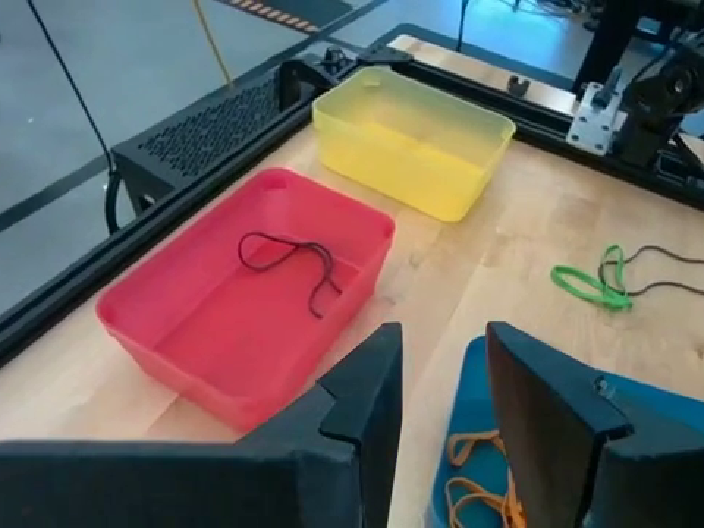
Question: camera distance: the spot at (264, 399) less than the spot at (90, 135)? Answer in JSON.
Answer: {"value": true}

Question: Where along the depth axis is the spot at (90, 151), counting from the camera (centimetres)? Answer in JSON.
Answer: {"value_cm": 194.3}

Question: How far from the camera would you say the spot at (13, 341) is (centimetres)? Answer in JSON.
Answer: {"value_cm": 34.7}

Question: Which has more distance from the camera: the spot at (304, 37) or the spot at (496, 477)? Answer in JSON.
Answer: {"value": "spot at (304, 37)"}

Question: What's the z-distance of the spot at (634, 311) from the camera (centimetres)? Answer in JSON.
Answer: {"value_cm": 41.0}

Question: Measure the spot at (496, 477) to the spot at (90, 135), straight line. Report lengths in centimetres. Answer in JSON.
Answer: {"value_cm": 215.5}

